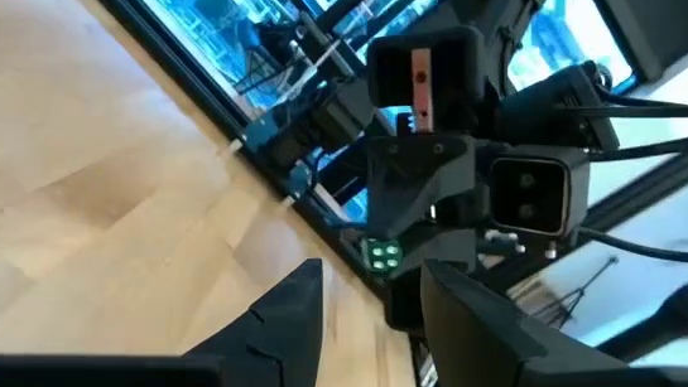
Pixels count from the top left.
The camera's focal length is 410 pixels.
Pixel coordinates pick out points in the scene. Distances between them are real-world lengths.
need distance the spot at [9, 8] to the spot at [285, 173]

14.4 inches

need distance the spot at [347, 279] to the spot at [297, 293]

22.1 inches

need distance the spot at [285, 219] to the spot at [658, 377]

21.6 inches

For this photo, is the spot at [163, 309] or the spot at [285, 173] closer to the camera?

the spot at [163, 309]

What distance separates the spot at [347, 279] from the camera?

24.8 inches

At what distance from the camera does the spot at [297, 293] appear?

3.2 inches

